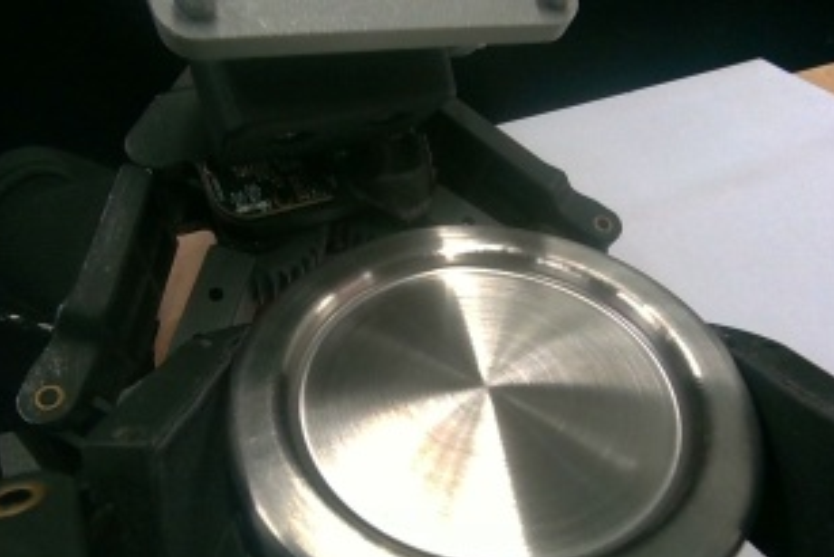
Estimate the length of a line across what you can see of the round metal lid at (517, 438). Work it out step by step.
Actual size ≈ 6.3 cm
Endpoints: (232, 438), (753, 438)
Apparent size = 753 - 232 = 521 px
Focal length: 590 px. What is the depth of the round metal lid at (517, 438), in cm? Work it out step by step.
Distance from the camera = focal length * actual size / apparent size = 590 * 6.3 / 521 = 7.1 cm
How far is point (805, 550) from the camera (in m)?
0.07
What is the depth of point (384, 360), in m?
0.08
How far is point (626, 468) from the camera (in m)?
0.07
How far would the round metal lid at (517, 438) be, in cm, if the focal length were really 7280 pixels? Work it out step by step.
Distance from the camera = focal length * actual size / apparent size = 7280 * 6.3 / 521 = 88.0 cm
